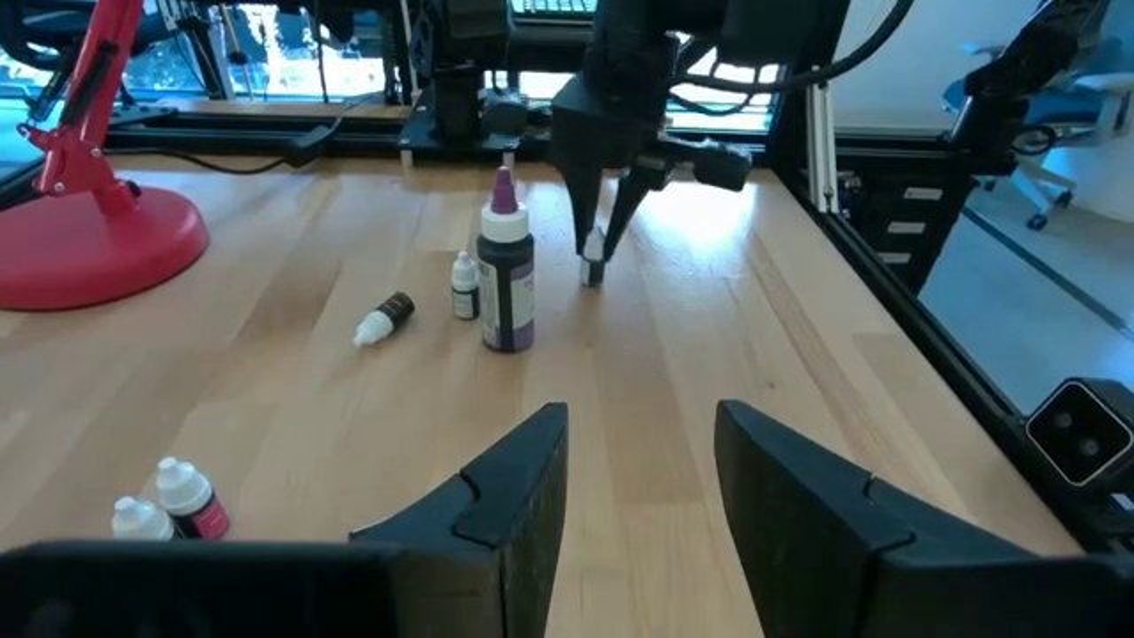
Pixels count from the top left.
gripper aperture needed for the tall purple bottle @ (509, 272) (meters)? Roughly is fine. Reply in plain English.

The true width of the tall purple bottle @ (509, 272) is 0.03 meters.

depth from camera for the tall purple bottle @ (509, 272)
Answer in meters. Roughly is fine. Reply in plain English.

The tall purple bottle @ (509, 272) sits 0.34 meters from the camera.

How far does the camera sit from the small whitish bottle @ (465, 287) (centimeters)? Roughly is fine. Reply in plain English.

The small whitish bottle @ (465, 287) appears at a camera distance of 39 centimeters.

